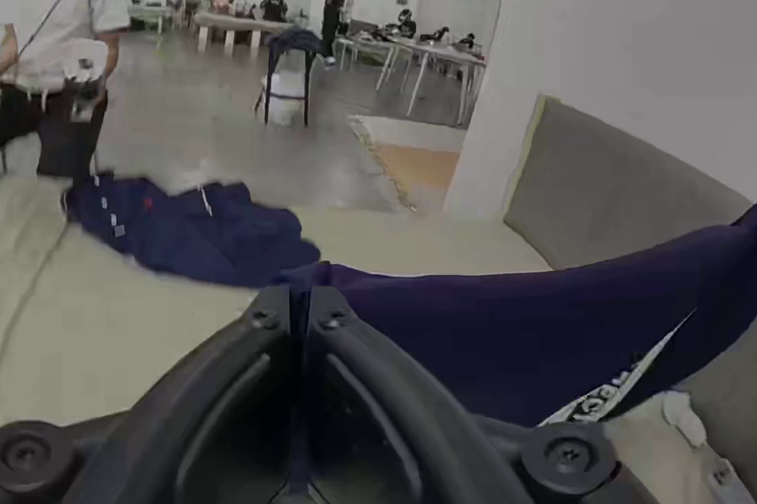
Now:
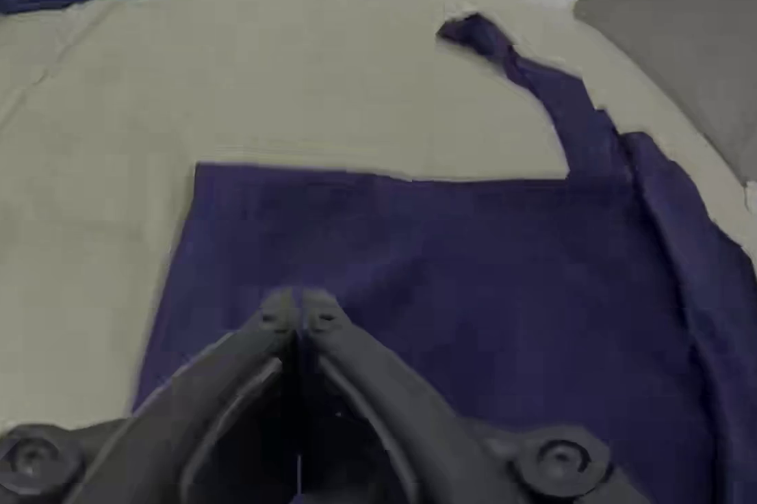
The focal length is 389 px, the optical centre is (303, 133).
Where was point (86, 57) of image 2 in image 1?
[27, 356]
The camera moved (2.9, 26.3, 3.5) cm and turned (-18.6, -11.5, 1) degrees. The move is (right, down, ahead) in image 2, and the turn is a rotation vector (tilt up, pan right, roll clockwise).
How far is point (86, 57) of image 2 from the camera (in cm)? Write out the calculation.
In image 1: (27, 356)
Lens distortion: too large to triangulate
Depth ≈ 48.1 cm
